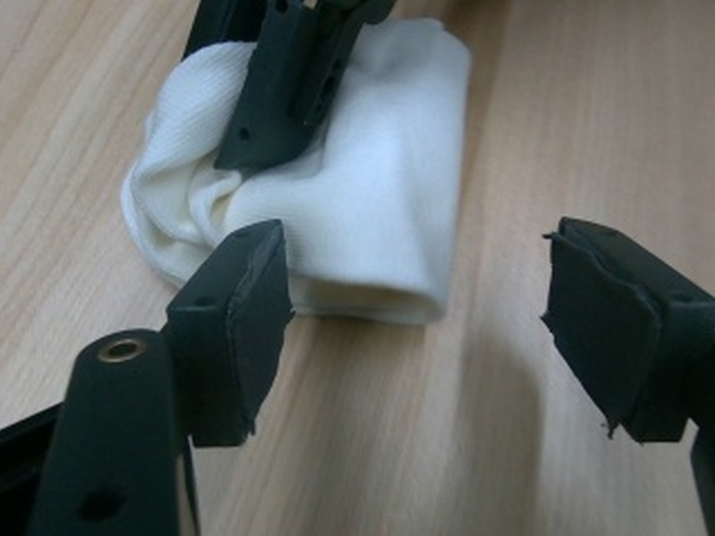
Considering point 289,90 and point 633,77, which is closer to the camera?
point 289,90

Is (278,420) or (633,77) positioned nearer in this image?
(278,420)

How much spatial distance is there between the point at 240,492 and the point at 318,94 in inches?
3.22

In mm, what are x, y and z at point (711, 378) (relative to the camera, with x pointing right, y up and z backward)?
(46, -14, -60)

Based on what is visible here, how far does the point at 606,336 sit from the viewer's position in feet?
0.233

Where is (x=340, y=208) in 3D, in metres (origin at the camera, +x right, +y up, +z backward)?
(-0.003, 0.011, -0.092)

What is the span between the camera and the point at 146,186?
9.4cm

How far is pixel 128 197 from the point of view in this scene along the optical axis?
132 millimetres

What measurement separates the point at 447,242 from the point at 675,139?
9.4 cm

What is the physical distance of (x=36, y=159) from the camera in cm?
14.2

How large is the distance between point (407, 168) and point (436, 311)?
0.116ft

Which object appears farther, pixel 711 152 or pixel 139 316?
pixel 711 152

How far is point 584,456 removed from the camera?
101 millimetres

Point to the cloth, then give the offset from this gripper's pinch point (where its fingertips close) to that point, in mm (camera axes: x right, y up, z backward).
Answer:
(363,202), offset (-11, 8, 15)

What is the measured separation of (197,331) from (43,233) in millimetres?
91

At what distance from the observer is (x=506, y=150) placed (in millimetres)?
140

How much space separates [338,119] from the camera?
10.0cm

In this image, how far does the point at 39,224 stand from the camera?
132 mm
